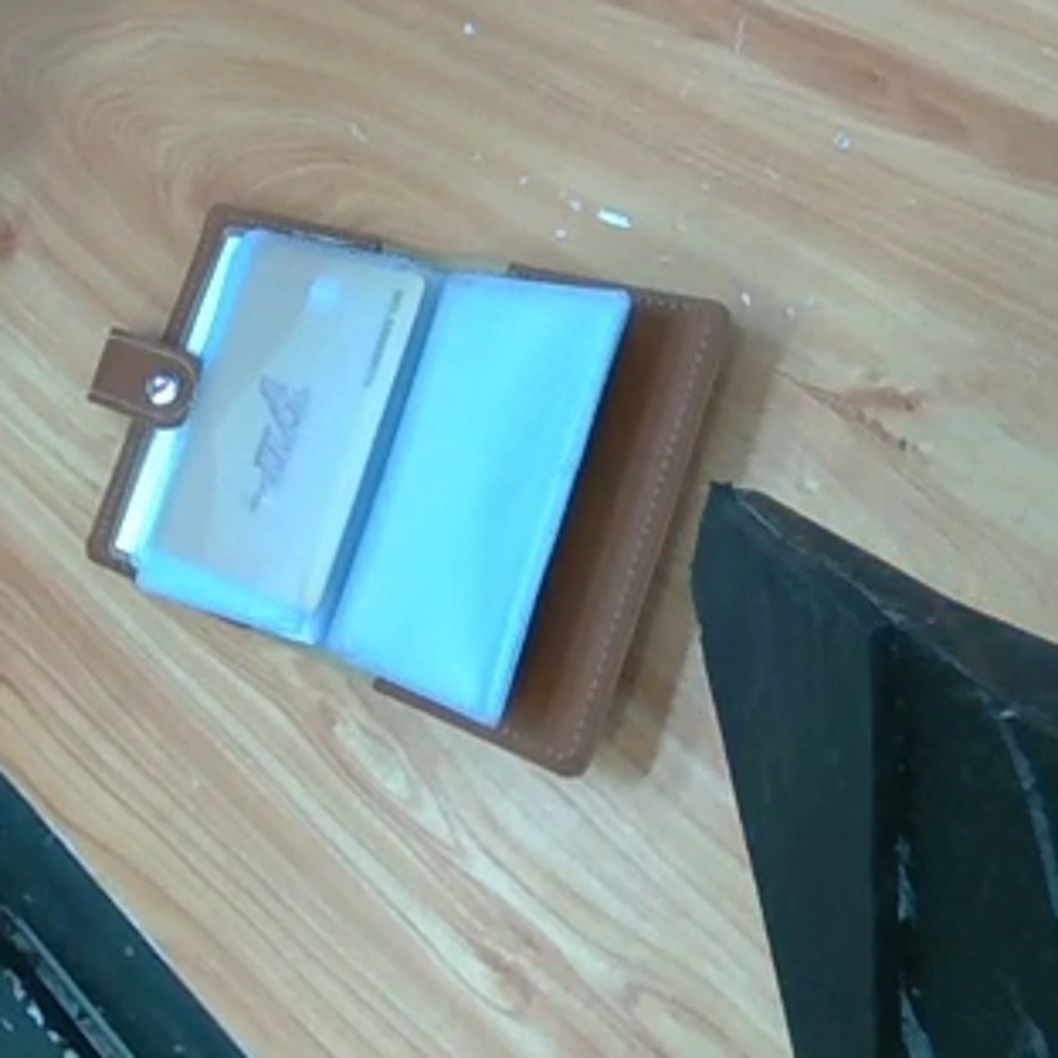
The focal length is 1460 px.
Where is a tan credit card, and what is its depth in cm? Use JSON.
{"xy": [317, 323], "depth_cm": 36.9}
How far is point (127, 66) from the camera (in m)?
0.443
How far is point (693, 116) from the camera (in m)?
0.342
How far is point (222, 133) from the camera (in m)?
0.417
